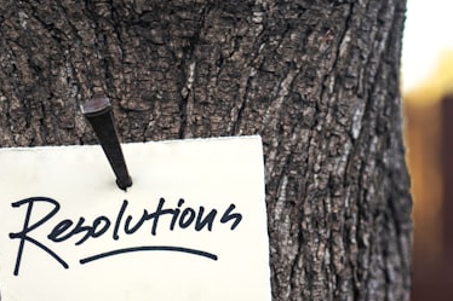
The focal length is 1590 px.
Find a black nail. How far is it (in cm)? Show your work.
Pixel: (107, 137)
Opposite edges: (91, 97), (126, 190)
Apparent size = sqrt((126 - 91)^2 + (190 - 97)^2) = 99 px
Actual size ≈ 4.1 cm
Distance = focal length * actual size / apparent size = 1590 * 4.1 / 99 = 65.8 cm
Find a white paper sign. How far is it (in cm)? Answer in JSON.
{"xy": [132, 233], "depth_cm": 69.8}
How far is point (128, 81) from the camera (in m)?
0.697
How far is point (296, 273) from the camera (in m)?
0.714
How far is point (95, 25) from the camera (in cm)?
69.2
